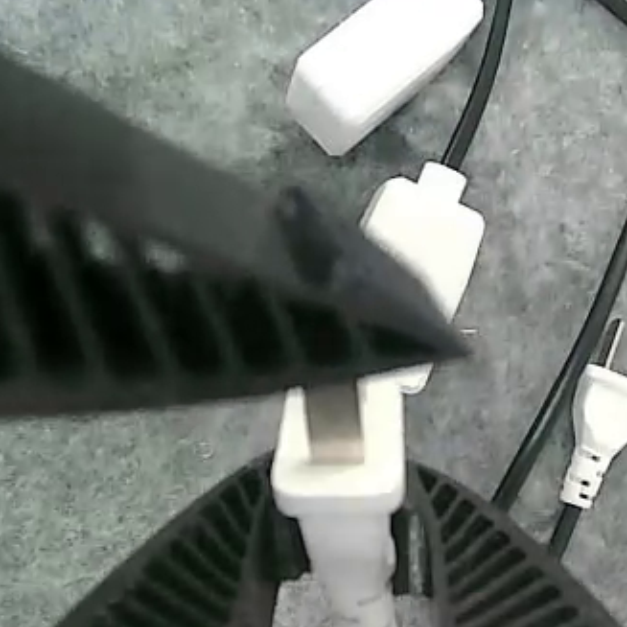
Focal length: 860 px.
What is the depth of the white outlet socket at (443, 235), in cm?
21.3
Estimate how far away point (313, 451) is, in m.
0.104
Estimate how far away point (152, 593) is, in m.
0.089
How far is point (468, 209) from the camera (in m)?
0.215
